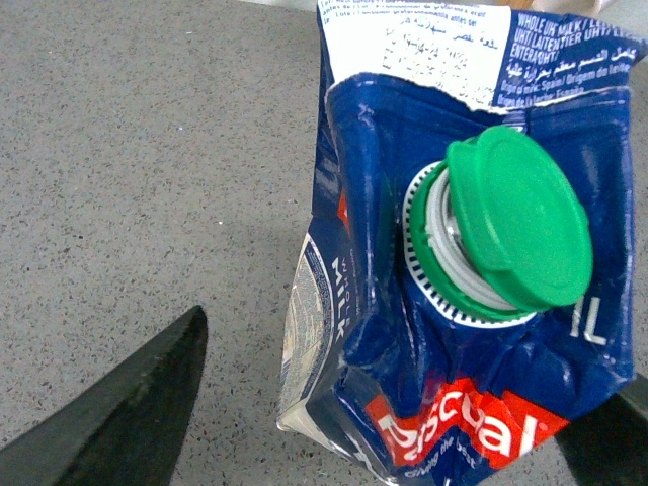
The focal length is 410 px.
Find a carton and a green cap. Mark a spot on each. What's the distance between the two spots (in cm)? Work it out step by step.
Carton: at (456, 305), depth: about 6.6 cm
Green cap: at (516, 228), depth: about 5.9 cm
Offset across the image: about 1.4 cm
Depth offset = 6.6 - 5.9 = 0.7 cm
Distance = sqrt(offset across the image^2 + depth offset^2) = sqrt(1.4^2 + 0.7^2) = 1.6 cm
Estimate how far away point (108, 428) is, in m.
0.06
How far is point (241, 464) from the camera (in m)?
0.21
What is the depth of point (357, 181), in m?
0.07
